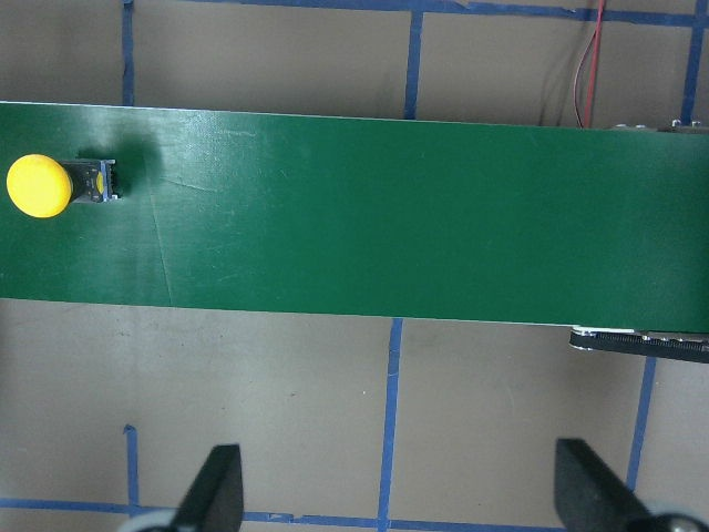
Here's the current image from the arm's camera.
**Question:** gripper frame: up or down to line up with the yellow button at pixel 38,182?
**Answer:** up

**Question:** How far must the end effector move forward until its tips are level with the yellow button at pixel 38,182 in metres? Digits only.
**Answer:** 0.178

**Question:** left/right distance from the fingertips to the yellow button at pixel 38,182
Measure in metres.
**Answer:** left by 0.216

